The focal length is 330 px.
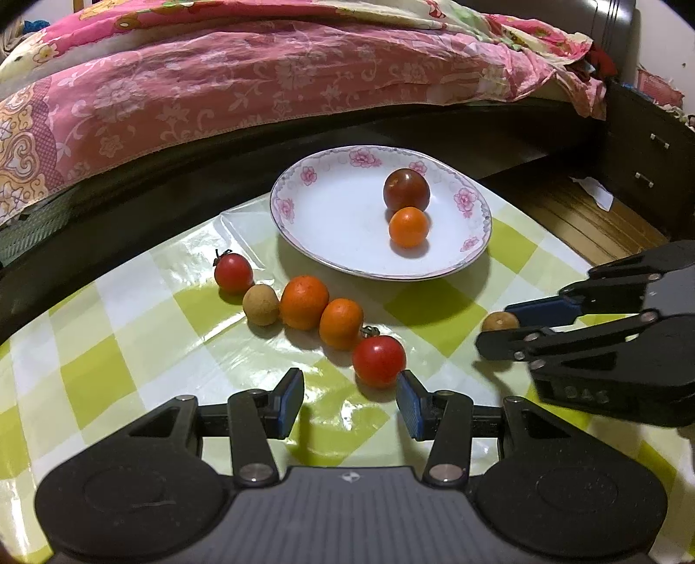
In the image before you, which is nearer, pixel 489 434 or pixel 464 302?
pixel 489 434

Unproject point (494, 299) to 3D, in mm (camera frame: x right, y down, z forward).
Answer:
(113, -1, 234)

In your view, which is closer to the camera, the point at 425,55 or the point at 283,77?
the point at 283,77

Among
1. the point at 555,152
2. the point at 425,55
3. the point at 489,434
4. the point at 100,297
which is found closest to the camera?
the point at 489,434

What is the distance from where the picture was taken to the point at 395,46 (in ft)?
0.95

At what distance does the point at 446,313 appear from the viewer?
225mm

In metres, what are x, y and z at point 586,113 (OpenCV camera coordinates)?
(0.769, -0.609, 0.705)

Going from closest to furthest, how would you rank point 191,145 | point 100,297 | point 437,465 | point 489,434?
1. point 437,465
2. point 489,434
3. point 100,297
4. point 191,145

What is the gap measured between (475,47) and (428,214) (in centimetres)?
34.2

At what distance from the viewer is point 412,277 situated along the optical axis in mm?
200

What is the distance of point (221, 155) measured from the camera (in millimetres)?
255

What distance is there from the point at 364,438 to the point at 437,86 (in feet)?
1.38

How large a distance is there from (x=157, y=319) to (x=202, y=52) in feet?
0.76

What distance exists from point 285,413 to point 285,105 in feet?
0.92

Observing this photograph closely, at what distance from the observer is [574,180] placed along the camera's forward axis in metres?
1.03

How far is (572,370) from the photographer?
0.336 feet

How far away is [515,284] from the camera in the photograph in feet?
0.80

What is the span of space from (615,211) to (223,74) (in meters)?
1.37

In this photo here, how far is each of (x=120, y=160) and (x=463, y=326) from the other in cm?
30.1

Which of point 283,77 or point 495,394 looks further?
point 283,77

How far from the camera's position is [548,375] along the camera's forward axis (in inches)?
4.39

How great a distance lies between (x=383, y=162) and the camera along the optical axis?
1.031ft

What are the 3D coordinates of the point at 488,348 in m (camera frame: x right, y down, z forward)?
(0.081, 0.028, 0.175)
